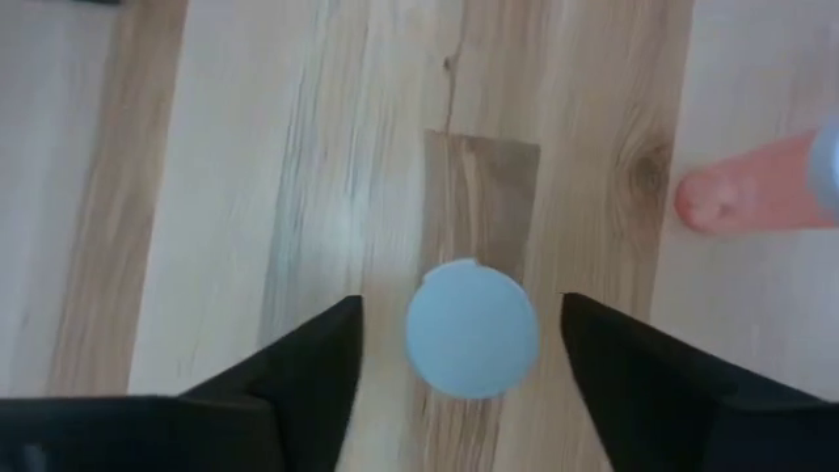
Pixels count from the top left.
Sorting the orange-bodied bottle at (767, 190) and the white cap at (473, 327) by pixel x in ascending order, which comes first, the orange-bodied bottle at (767, 190) or the white cap at (473, 327)?
The white cap.
Tap the white cap at (473, 327) on its left side, camera view. Does the white cap at (473, 327) end up closer or farther, relative to the orange-bodied bottle at (767, 190)?
Closer.
